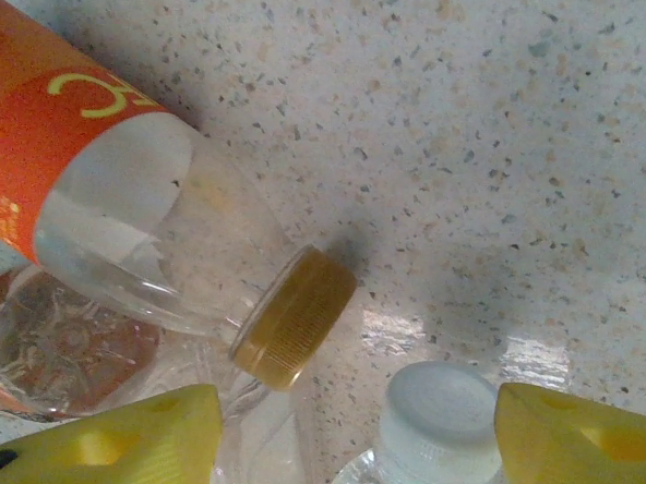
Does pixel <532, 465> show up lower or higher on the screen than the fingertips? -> In the photo, pixel <532, 465> appears lower than the fingertips.
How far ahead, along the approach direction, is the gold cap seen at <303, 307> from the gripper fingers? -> Approx. 2.2 cm.
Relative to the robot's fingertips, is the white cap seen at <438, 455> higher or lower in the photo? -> In the photo, the white cap seen at <438, 455> appears lower than the robot's fingertips.
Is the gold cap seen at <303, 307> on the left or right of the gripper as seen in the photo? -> The gold cap seen at <303, 307>? left.
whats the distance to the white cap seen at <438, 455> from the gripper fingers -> About 2.4 cm from the white cap seen at <438, 455>.
